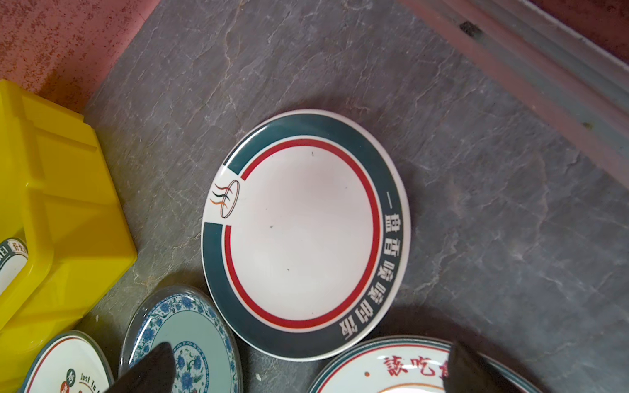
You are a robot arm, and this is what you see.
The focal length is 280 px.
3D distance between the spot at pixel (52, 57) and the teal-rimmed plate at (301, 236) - 43.7 centimetres
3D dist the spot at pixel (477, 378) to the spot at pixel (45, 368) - 46.6 centimetres
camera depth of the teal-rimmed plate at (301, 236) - 23.4 centimetres
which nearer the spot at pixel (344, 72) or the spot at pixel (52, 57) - the spot at pixel (344, 72)
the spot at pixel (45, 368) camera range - 32.1 centimetres
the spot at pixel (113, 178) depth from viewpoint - 35.3 centimetres
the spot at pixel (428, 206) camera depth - 20.1 centimetres
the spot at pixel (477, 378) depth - 7.8 centimetres
